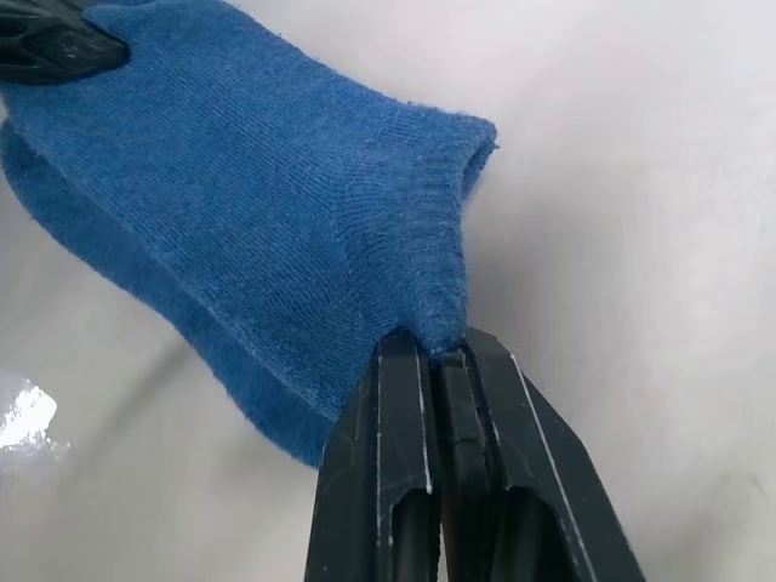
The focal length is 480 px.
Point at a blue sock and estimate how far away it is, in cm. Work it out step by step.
Position in the image: (264, 199)
Endpoints: (146, 303), (353, 81)
Apparent span = √((353 - 146)² + (303 - 81)²) = 304 px
Real span ≈ 8.4 cm
Depth = focal length × real span / apparent span = 480 × 8.4 / 304 = 13.3 cm
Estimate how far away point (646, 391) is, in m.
0.119
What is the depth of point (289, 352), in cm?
10.8
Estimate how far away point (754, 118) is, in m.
0.143
